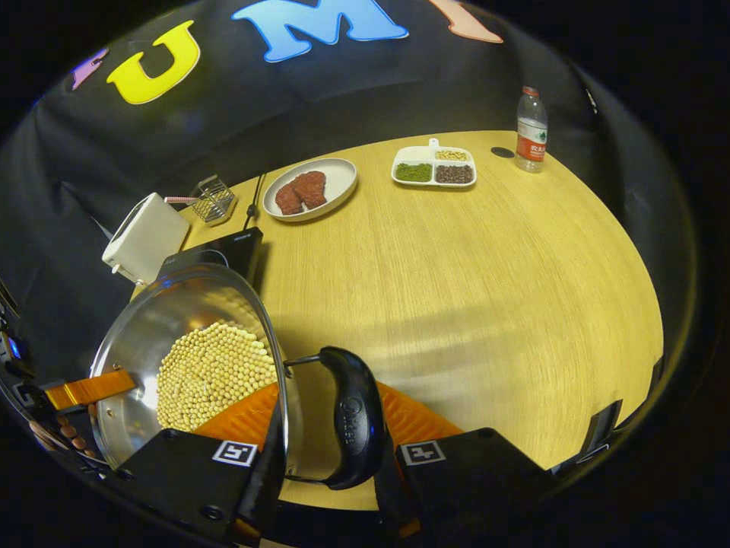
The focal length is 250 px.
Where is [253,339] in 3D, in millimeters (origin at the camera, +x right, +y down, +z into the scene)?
(-93, 63, 184)

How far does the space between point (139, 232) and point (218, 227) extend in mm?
205

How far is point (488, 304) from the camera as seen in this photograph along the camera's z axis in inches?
10.49

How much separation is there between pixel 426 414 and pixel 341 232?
34.9cm

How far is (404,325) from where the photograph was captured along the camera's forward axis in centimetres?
28.0

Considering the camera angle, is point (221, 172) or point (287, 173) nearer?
point (287, 173)

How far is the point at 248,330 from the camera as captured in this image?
0.616 feet

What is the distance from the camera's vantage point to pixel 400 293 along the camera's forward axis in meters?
0.306

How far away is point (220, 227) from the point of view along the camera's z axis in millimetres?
508

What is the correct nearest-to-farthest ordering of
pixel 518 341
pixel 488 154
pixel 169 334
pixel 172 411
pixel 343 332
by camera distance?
1. pixel 172 411
2. pixel 169 334
3. pixel 518 341
4. pixel 343 332
5. pixel 488 154

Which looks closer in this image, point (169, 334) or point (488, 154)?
point (169, 334)

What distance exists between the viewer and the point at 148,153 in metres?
0.437

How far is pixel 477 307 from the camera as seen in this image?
26.9 centimetres

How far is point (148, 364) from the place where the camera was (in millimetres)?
174

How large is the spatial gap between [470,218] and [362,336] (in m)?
0.259

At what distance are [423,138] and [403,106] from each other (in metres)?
0.112

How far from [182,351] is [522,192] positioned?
569mm

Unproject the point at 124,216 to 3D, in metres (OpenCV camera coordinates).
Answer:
(-0.833, -0.247, 0.521)

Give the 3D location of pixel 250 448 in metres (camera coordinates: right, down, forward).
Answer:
(-0.036, 0.069, 0.057)

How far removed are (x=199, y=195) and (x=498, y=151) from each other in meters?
0.745

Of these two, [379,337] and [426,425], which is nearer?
[426,425]

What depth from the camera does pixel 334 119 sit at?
50.9cm

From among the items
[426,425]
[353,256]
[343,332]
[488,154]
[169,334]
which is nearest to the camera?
[426,425]
